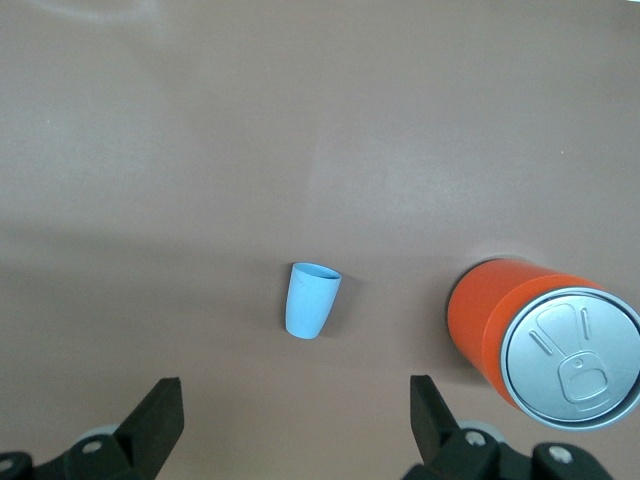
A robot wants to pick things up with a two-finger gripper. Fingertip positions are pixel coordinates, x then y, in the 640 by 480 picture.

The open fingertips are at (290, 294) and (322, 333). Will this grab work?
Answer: No

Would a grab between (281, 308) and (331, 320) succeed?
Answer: Yes

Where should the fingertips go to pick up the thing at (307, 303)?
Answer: [[282, 308], [332, 318]]

